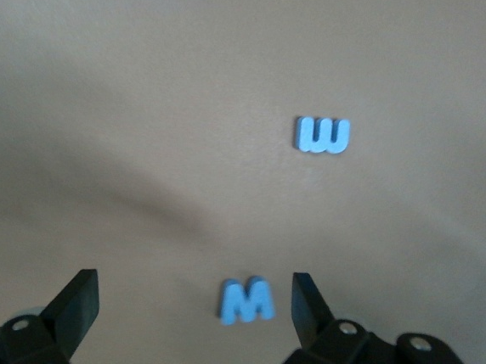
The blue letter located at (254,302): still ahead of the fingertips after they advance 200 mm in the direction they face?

No.

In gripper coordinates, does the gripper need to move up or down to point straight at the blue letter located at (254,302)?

down

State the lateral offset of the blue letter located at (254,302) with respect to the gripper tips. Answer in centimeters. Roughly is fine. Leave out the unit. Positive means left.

-4

